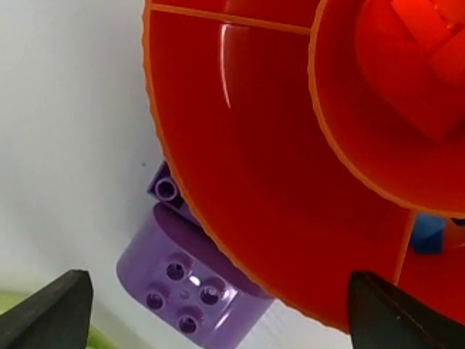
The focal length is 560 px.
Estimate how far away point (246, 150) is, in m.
0.167
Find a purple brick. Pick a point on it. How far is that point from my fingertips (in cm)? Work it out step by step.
Where the fingertips would meet: at (217, 283), depth ≈ 14.9 cm
Purple brick: at (171, 267), depth ≈ 21.7 cm
Forward = object depth - fingertip depth = 21.7 - 14.9 = 6.8 cm
Right of the fingertips ≈ -1.9 cm
Down from the fingertips ≈ 0.4 cm
Distance = sqrt(forward^2 + right^2 + down^2) = sqrt(6.8^2 + (-1.9)^2 + 0.4^2) = 7.1 cm
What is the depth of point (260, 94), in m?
0.167
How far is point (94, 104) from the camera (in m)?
0.246
